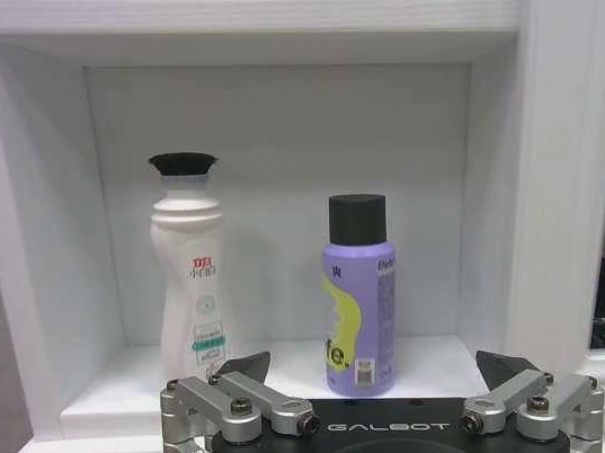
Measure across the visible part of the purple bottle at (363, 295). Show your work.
Real span ≈ 3.9 cm
Edges: (330, 295), (393, 295)
Span in the image = 393 − 330 = 63 px
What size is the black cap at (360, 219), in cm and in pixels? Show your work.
Real span ≈ 3.3 cm
Edges: (329, 219), (384, 219)
Span in the image = 384 − 329 = 55 px
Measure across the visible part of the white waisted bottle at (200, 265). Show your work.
Real span ≈ 3.2 cm
Edges: (163, 267), (222, 265)
Span in the image = √((222 − 163)² + (267 − 265)²) = 59 px
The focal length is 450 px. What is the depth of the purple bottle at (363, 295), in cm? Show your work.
Depth = focal length × real span ÷ span in the image = 450 × 3.9 ÷ 63 = 27.9 cm
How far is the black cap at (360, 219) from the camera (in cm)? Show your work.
Depth = focal length × real span ÷ span in the image = 450 × 3.3 ÷ 55 = 27.0 cm
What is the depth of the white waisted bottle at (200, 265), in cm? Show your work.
Depth = focal length × real span ÷ span in the image = 450 × 3.2 ÷ 59 = 24.4 cm
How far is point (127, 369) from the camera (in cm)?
31.2
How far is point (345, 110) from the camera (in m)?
0.309
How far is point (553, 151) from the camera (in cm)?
22.5
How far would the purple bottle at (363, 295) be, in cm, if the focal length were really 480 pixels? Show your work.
Depth = focal length × real span ÷ span in the image = 480 × 3.9 ÷ 63 = 29.7 cm
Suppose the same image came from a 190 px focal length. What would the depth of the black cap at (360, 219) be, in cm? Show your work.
Depth = focal length × real span ÷ span in the image = 190 × 3.3 ÷ 55 = 11.4 cm
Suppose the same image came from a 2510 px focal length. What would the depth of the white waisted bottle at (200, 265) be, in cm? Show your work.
Depth = focal length × real span ÷ span in the image = 2510 × 3.2 ÷ 59 = 136.1 cm
